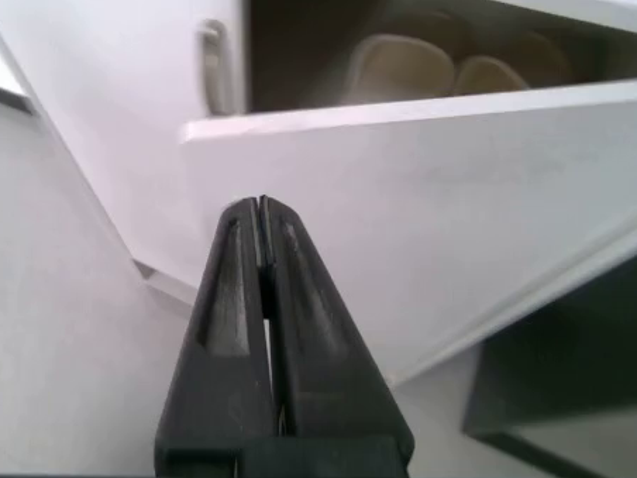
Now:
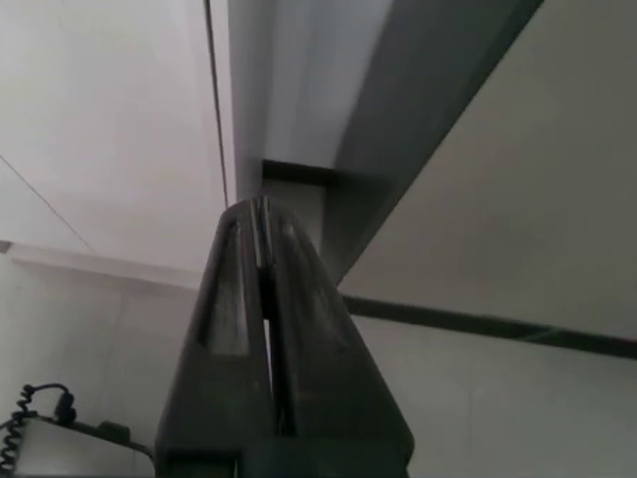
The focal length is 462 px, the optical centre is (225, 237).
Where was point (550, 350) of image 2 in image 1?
out of view
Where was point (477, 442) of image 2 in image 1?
out of view
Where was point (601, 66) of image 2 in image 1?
out of view
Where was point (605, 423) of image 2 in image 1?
out of view
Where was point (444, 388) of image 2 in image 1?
out of view
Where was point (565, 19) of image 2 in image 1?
out of view
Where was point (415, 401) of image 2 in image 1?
out of view
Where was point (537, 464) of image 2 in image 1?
out of view
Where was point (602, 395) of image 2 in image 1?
out of view
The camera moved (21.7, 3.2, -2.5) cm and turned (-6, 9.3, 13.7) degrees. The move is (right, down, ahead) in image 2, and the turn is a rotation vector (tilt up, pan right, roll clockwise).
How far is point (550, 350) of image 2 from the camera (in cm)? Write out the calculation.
Same point in image 1: out of view, so can't triangulate
Depth ~ 96.2 cm
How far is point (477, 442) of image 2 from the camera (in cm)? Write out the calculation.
Same point in image 1: out of view, so can't triangulate
Depth ~ 92.5 cm
